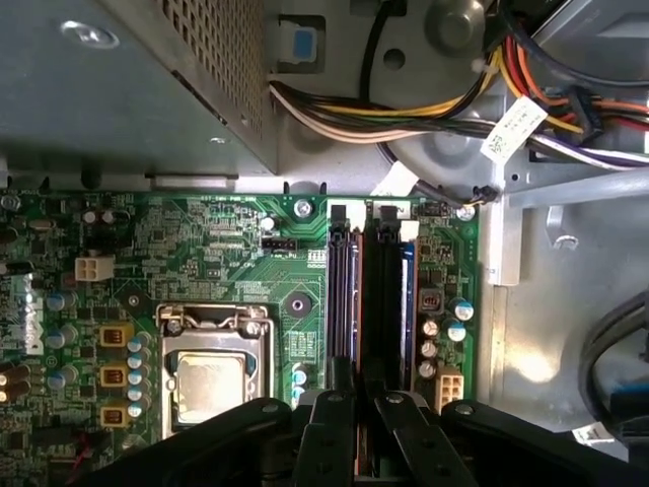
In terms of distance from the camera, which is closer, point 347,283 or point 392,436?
point 392,436

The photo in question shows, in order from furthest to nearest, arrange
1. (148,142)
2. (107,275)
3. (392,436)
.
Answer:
(107,275)
(148,142)
(392,436)

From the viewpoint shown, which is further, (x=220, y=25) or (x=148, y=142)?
(x=148, y=142)

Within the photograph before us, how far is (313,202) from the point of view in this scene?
17.9 cm

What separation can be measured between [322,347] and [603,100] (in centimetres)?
16.2

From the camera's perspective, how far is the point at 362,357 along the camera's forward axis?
0.15 metres

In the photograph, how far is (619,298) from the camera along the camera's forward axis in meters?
0.20

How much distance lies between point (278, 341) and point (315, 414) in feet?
0.27

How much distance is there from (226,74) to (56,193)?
131 mm

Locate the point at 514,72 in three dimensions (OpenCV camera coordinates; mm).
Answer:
(68, -63, 142)

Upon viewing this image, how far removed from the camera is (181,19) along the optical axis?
65mm

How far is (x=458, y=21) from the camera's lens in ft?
0.61

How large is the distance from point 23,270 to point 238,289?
9.7cm

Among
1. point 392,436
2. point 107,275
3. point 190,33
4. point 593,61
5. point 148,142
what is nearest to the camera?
point 190,33

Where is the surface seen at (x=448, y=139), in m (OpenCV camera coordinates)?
(0.058, -0.051, 0.188)

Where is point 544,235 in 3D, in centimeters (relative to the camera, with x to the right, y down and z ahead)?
(10.7, -0.6, 19.5)

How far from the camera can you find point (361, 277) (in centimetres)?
15.3

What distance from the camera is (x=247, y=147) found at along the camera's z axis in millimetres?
123

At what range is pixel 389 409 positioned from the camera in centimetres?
11.1

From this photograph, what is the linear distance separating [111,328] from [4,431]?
76 mm

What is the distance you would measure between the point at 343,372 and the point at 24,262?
15.4cm

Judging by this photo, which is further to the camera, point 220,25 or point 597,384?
point 597,384

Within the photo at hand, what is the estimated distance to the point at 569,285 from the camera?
0.20 metres
